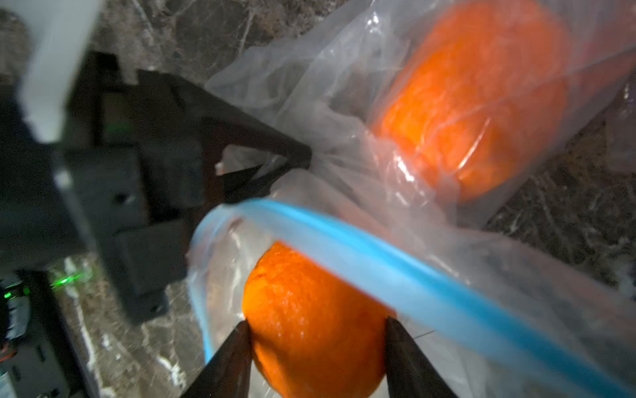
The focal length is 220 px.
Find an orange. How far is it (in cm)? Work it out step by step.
Location: (316, 324)
Edges: (243, 295), (380, 381)
Apparent span = sqrt((380 - 243)**2 + (381 - 295)**2) = 162 px
Actual span ~ 5.9 cm
Depth = focal length * actual span / apparent span = 220 * 5.9 / 162 = 8.0 cm
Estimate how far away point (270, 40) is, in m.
0.157
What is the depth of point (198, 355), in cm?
17.4
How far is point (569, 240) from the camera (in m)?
0.120
